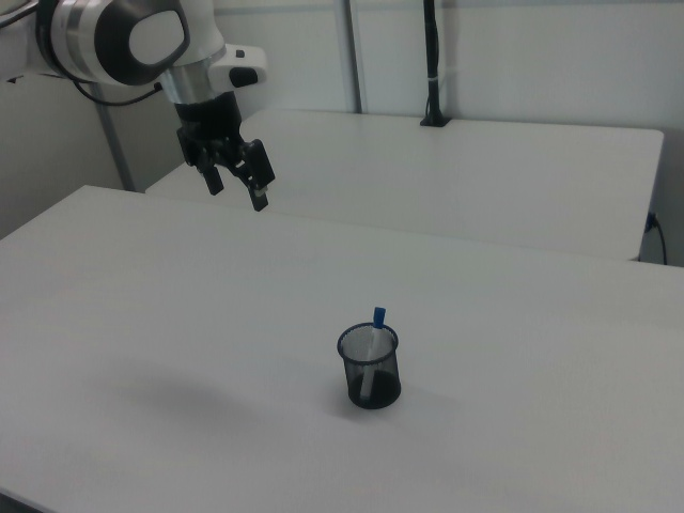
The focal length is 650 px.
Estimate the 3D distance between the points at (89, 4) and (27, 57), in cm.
10.0
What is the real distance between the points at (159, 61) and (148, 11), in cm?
5.0
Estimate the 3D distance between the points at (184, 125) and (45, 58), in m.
0.175
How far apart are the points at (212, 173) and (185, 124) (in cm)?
11.9
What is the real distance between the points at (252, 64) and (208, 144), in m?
0.138
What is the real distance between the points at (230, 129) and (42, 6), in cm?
24.2
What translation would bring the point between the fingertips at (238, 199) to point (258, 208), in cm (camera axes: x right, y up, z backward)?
3.2, -1.6, 3.6
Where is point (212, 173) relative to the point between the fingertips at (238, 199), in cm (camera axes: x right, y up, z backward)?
-3.9, 3.7, -0.6
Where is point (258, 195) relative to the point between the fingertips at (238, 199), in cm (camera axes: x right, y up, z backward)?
3.4, 0.1, 5.1
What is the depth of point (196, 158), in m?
0.913
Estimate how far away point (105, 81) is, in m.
0.686
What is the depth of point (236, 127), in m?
0.823
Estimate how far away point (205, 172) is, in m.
0.912
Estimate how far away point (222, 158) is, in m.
0.838
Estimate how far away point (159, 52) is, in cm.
67.7
